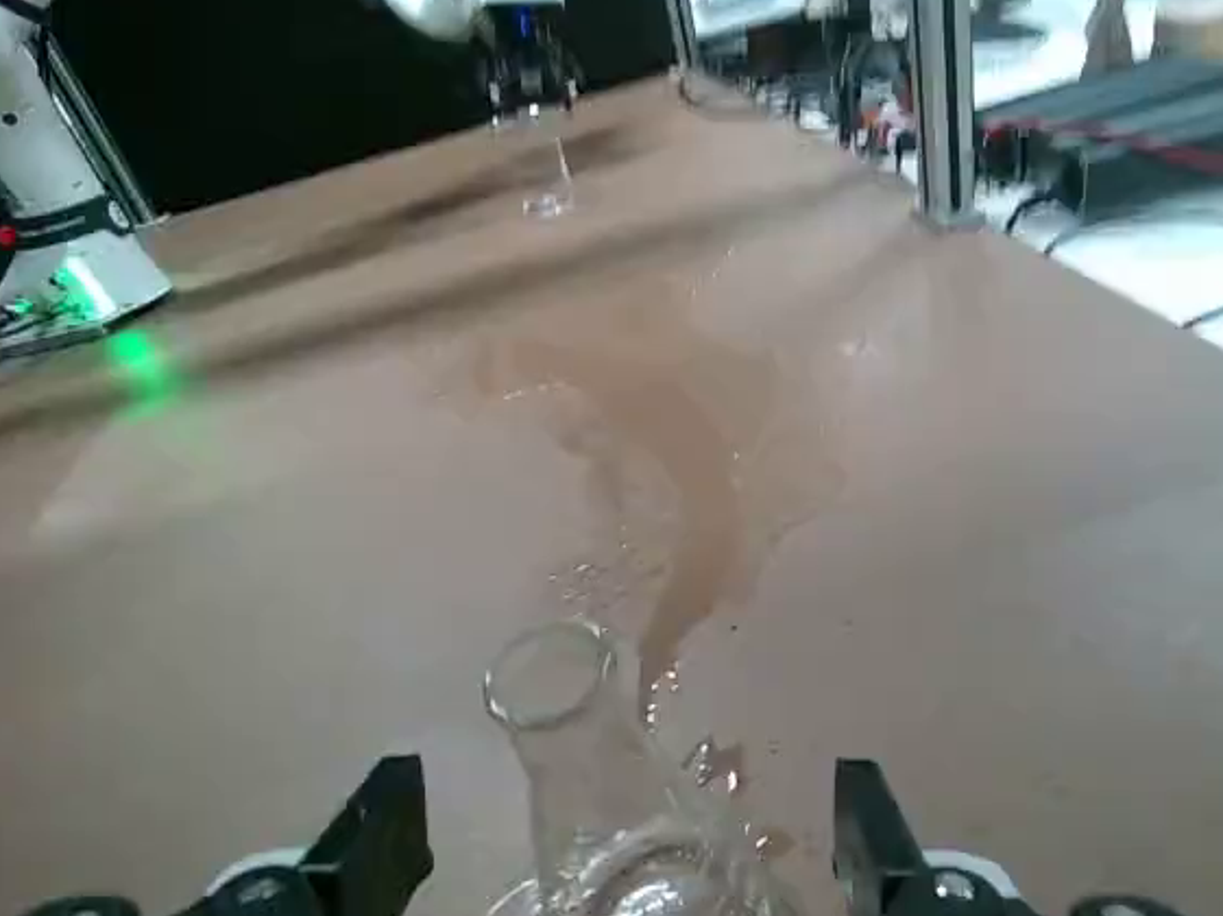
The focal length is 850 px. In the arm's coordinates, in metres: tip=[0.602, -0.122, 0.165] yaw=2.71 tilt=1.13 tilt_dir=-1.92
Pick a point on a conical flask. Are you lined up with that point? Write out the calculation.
Conical flask: pixel (650, 904)
Spot straight below the gripper: below the picture
Error right in the picture ≈ -0.034 m
Error up in the picture ≈ 0.078 m
Picture right, in the arm's axes = (cos(yaw), sin(yaw)) = (cos(2.71), sin(2.71)) = (-0.908, 0.418)
Picture up, in the arm's axes = (-sin(yaw), cos(yaw)) = (-0.418, -0.908)
Move = error right · picture right + error up · picture up = -0.034 · (-0.908, 0.418) + 0.078 · (-0.418, -0.908) = (-0.002, -0.085) m
Goal = tip + move = (0.602, -0.122) + (-0.002, -0.085) = (0.600, -0.207) m
Length of the move = √((-0.002)² + (-0.085)²) = 0.085 m
Lined up (within 0.02 m)? 0.085 ≥ 0.02, so no
